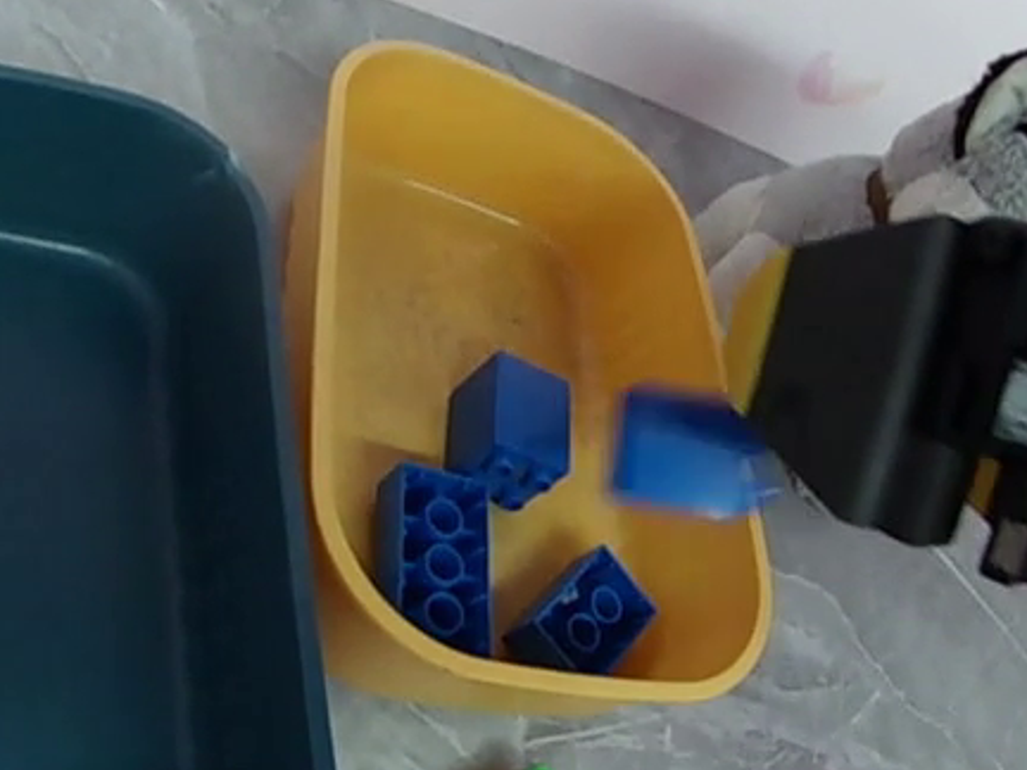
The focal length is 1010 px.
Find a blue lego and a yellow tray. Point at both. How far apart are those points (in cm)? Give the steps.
Blue lego: at (507, 421), depth: about 33.4 cm
Yellow tray: at (474, 219), depth: about 42.8 cm
Offset in the image plane: about 8.5 cm
Depth offset = 42.8 - 33.4 = 9.4 cm
Total distance = sqrt(offset in the image plane^2 + depth offset^2) = sqrt(8.5^2 + 9.4^2) = 12.7 cm
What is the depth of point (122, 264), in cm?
31.2
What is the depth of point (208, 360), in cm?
28.9
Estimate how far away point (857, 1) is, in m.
0.535
